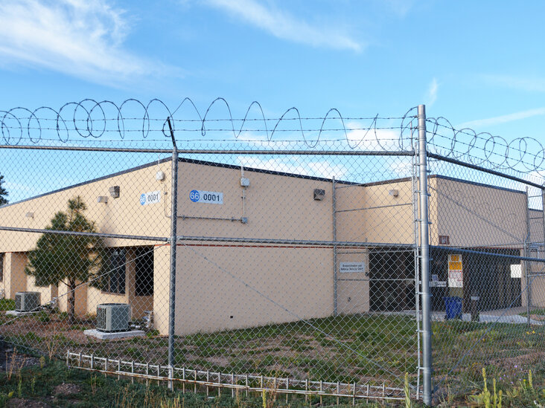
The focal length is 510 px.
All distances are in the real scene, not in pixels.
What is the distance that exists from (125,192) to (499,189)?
13.0m

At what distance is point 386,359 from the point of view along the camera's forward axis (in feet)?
30.3

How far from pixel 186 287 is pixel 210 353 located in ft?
10.6

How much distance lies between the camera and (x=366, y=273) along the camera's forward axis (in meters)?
17.4

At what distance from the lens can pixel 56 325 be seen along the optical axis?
13472 millimetres

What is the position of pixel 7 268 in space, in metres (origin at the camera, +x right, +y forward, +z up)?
(-11.40, 21.82, -2.78)

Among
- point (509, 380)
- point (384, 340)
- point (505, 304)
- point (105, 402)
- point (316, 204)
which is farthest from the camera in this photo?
point (505, 304)

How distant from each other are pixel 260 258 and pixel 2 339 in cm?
819

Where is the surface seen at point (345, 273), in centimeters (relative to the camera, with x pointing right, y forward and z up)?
(240, 1701, -232)

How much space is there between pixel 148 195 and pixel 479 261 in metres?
12.9

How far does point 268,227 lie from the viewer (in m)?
15.0

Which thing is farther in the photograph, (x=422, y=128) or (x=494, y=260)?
(x=494, y=260)

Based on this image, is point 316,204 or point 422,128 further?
point 316,204

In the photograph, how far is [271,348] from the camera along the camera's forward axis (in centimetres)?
1062

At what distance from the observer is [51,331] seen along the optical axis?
485 inches

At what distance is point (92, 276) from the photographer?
564 inches

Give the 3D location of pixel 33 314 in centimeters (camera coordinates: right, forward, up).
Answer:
(-721, 1532, -334)

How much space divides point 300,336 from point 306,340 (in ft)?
2.63

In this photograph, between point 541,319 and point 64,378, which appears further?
point 541,319

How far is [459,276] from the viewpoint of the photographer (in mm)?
14855

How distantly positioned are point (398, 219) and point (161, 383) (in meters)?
12.2

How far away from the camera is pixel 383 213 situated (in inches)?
687

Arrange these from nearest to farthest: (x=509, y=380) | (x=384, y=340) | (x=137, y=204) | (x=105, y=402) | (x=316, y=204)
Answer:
(x=105, y=402), (x=509, y=380), (x=384, y=340), (x=137, y=204), (x=316, y=204)
